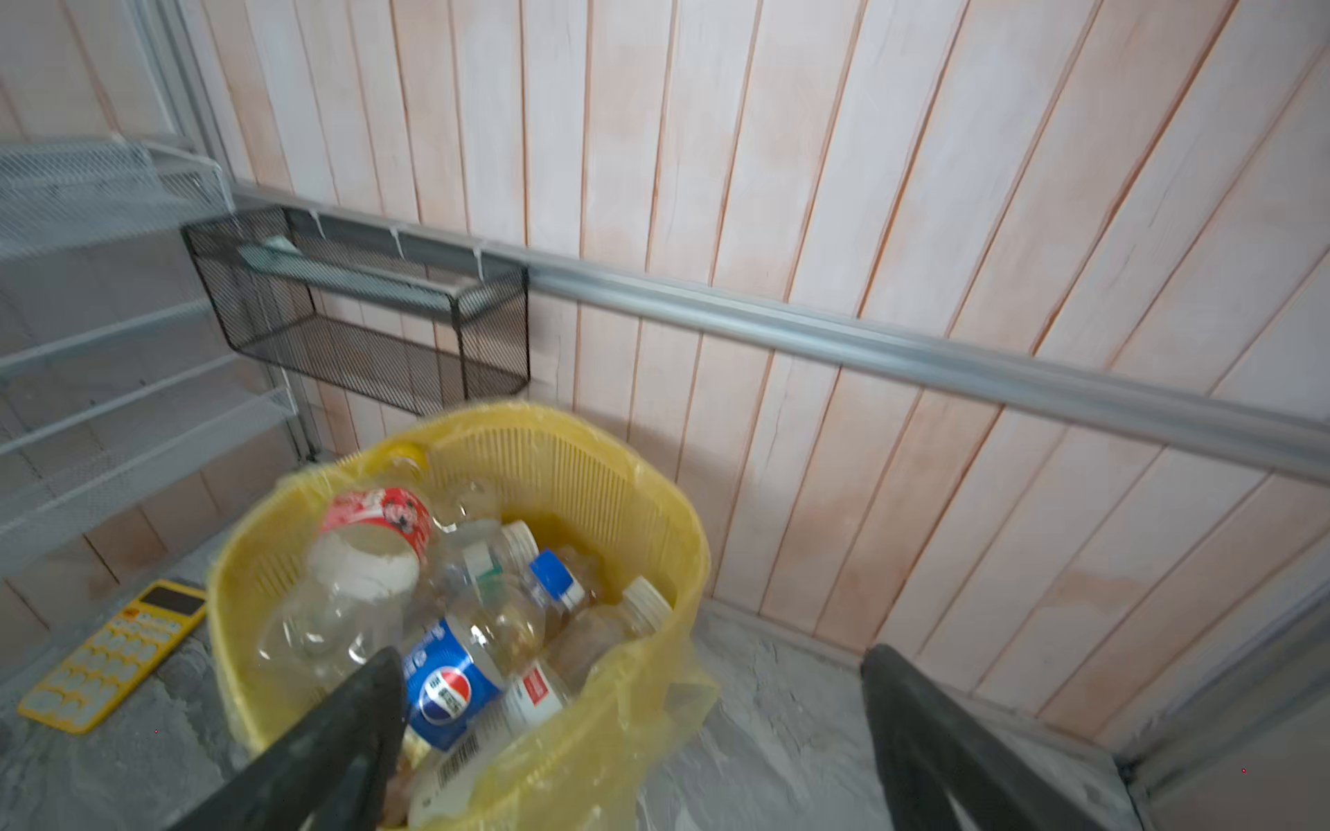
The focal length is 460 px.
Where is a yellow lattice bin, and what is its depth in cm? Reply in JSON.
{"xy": [570, 477], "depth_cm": 40.9}
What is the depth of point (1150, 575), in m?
0.43
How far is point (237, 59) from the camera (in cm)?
51.7
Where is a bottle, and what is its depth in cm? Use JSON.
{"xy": [334, 621], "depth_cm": 28.3}
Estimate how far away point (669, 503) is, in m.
0.34
